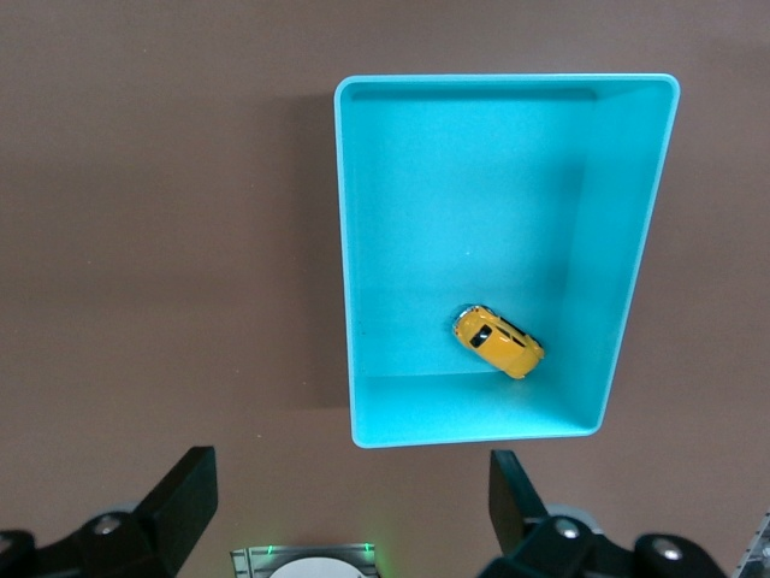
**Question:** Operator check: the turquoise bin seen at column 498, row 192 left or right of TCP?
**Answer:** right

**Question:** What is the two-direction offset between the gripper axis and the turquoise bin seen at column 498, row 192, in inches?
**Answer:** right by 4.7 in; up by 4.8 in

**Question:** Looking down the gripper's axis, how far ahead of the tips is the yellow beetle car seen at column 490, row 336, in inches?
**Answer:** 12.0 in

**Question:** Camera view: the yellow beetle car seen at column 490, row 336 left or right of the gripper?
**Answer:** right

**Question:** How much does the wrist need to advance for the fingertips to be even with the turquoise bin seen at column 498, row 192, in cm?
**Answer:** 29.7 cm

